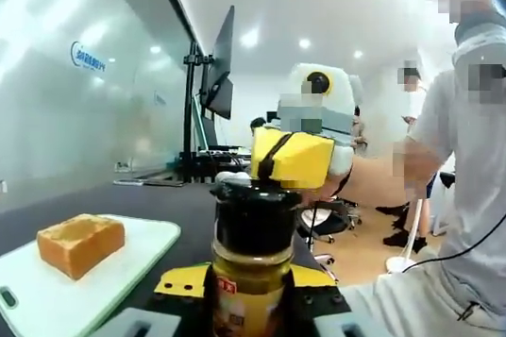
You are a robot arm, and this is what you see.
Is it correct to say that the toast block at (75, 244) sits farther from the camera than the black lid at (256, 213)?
yes
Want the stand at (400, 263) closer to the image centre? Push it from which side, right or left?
right
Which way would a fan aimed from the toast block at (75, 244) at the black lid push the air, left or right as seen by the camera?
right
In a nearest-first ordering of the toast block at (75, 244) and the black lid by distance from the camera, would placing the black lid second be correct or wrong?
wrong
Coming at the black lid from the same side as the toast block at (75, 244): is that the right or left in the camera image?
left
